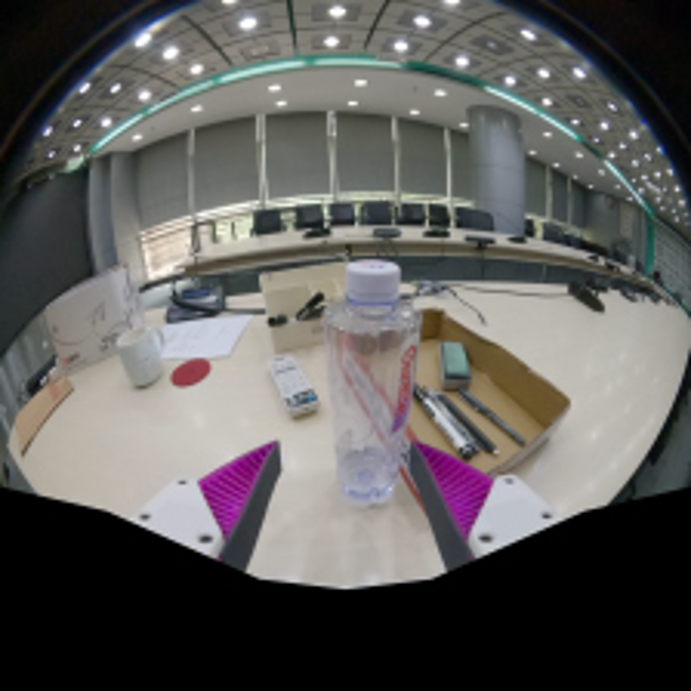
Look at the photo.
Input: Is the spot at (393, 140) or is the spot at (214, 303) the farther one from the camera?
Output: spot at (393, 140)
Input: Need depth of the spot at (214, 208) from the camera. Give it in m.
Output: 4.15
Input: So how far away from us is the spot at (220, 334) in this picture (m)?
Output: 0.59
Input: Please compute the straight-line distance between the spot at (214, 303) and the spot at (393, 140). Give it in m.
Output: 5.68
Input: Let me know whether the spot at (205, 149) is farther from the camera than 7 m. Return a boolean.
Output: false
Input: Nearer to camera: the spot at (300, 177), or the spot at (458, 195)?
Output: spot at (300, 177)
